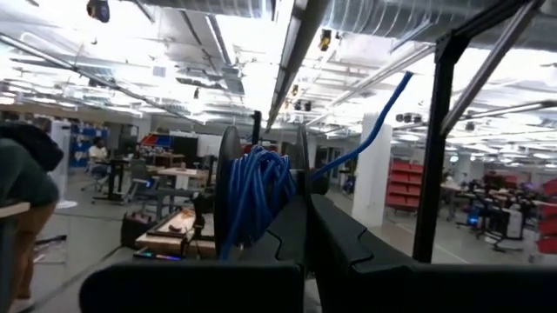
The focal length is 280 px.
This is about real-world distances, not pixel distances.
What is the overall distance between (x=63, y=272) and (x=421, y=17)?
4.114 metres

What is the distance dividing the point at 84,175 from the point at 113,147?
0.777 m

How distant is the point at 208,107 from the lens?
581.6 cm

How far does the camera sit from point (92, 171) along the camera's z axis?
5447 millimetres

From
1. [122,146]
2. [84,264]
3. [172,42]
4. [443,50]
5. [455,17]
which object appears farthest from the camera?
[122,146]

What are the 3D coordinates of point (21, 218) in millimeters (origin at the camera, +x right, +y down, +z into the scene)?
(-1683, 389, 1812)

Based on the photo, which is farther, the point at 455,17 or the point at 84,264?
the point at 84,264

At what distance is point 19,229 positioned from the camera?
5.977 feet

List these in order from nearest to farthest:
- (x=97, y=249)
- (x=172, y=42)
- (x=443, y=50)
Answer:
(x=443, y=50), (x=97, y=249), (x=172, y=42)

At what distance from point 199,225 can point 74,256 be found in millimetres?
1916

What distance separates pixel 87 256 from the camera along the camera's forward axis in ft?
10.300

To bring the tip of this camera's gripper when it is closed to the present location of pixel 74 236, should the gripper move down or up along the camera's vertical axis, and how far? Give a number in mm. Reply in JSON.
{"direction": "down", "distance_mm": 998}

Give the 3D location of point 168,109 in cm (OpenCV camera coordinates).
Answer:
(-228.4, -100.0, 574.2)

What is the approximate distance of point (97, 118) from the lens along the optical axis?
553.3cm

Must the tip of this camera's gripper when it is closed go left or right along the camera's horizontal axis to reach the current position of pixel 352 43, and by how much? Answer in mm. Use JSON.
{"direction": "right", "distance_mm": 916}

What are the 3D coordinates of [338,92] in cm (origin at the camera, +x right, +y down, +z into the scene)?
(107.5, -123.2, 523.1)

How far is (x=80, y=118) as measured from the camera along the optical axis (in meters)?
5.493

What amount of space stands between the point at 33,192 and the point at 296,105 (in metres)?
4.556

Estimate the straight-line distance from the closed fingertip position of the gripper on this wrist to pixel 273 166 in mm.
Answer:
21

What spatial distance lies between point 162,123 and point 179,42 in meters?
1.961

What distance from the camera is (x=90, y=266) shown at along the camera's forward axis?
2953 millimetres

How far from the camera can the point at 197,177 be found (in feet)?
14.098

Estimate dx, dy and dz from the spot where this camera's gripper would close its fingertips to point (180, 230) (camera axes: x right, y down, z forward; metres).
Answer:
(-0.797, 0.550, 2.110)

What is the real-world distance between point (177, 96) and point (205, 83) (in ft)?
2.563

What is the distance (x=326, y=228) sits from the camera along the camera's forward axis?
7.7 cm

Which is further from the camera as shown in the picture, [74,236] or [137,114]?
[137,114]

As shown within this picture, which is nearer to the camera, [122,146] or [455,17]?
[455,17]
